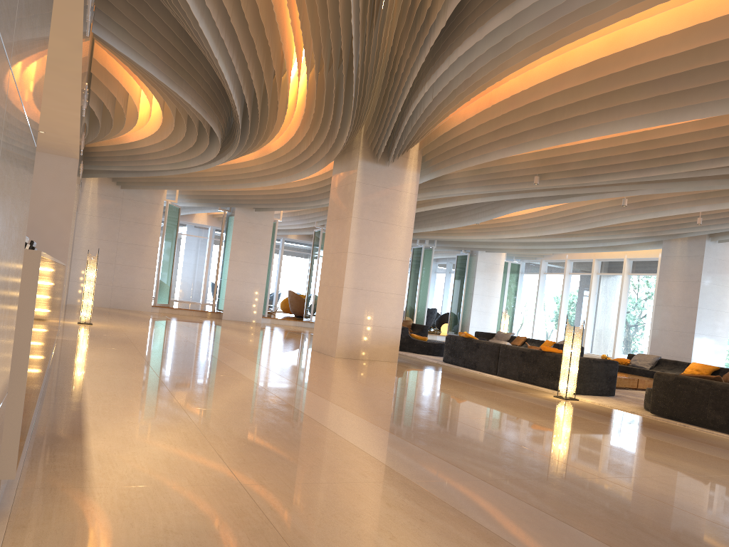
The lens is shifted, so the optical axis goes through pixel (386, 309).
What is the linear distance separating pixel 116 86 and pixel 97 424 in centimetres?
780

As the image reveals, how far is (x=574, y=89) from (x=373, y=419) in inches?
193

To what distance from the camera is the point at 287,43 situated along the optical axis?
8010mm

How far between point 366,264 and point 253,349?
2.48 metres

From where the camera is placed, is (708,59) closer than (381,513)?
No

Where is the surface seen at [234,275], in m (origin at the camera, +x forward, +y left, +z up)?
(19.83, 4.77, 1.07)

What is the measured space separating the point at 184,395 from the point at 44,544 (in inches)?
133

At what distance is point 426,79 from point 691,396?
193 inches

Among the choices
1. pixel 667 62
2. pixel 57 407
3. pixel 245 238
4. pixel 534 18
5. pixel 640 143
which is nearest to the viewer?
pixel 57 407

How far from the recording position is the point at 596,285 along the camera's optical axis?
71.7ft

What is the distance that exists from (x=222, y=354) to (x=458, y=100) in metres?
4.98

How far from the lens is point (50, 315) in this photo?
458cm

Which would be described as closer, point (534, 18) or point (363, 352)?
point (534, 18)

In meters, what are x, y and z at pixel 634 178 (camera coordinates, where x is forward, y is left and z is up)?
(10.29, -4.05, 2.14)

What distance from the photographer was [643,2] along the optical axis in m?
5.70

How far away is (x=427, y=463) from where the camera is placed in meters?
4.18

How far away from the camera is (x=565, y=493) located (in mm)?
3821

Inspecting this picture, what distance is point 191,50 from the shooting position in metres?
8.02

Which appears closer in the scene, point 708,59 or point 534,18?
point 534,18

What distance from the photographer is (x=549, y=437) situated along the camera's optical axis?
5.69 m

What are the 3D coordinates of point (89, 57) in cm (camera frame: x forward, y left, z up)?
(777, 366, 311)

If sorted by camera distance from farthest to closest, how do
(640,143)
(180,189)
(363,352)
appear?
(180,189) → (363,352) → (640,143)

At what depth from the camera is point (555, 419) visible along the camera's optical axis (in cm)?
689
